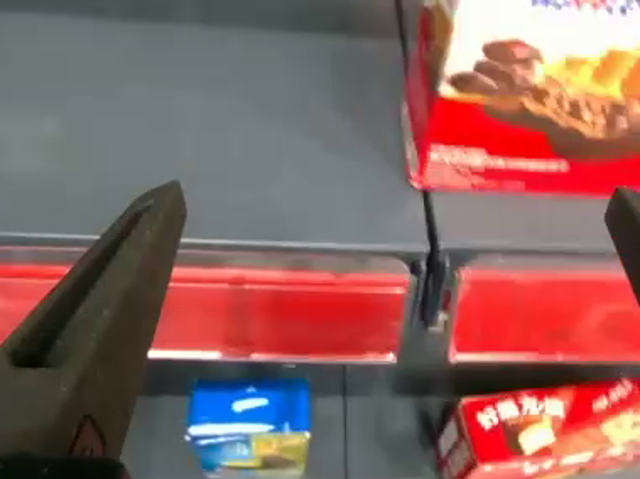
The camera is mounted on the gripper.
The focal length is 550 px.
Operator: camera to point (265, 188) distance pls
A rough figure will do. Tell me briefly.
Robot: Close to 23 centimetres.
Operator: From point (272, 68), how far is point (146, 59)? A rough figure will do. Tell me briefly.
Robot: Close to 6 centimetres.
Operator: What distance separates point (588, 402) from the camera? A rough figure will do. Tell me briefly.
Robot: About 50 centimetres from the camera.
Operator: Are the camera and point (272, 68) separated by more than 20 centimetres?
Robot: yes
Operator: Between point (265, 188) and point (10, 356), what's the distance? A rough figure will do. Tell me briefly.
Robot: Close to 16 centimetres.
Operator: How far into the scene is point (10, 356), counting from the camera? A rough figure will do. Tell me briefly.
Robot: Point (10, 356) sits about 8 centimetres away.
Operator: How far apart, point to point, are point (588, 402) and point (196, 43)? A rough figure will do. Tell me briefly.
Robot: Just about 45 centimetres.
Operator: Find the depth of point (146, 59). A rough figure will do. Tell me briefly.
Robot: Approximately 28 centimetres.
